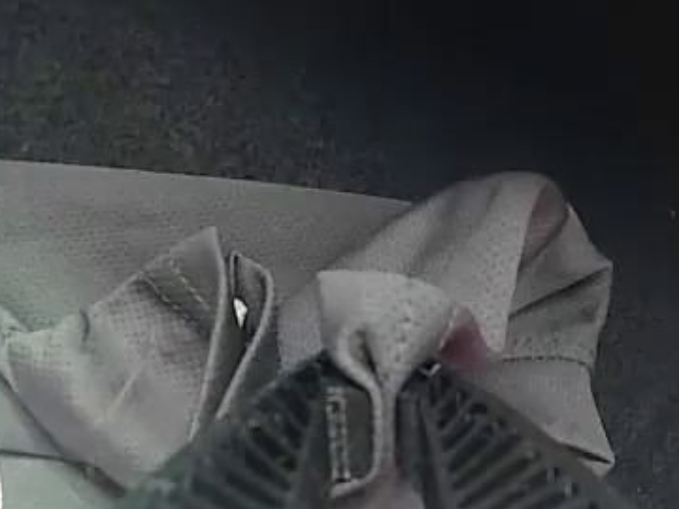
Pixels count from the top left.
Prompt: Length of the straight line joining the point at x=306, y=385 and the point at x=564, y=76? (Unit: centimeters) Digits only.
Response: 14.5

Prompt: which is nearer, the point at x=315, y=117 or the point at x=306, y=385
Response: point at x=306, y=385

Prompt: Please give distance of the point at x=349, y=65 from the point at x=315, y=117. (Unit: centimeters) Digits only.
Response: 1.7

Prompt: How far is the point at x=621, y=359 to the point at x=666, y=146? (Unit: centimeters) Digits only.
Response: 6.0

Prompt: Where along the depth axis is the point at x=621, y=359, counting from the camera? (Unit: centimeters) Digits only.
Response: 21.2

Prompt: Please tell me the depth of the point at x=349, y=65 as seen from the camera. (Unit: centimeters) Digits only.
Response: 21.9

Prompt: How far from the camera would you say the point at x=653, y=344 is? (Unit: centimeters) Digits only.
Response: 21.4

